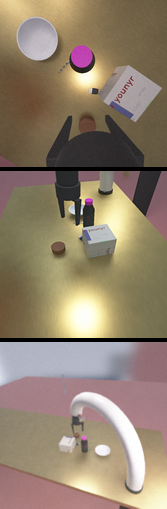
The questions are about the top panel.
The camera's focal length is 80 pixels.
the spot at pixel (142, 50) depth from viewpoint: 0.23 meters
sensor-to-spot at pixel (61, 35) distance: 0.23 meters
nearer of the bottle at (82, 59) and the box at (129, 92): The bottle
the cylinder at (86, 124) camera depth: 0.24 meters
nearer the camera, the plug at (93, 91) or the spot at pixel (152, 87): The spot at pixel (152, 87)
